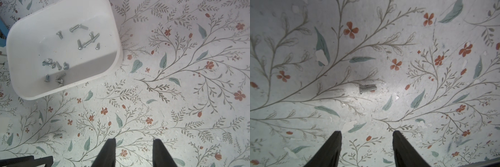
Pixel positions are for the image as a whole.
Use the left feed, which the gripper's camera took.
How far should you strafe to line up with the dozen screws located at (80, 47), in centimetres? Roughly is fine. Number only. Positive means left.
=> 13
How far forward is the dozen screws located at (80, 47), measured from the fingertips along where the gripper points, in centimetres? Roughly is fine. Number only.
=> 23
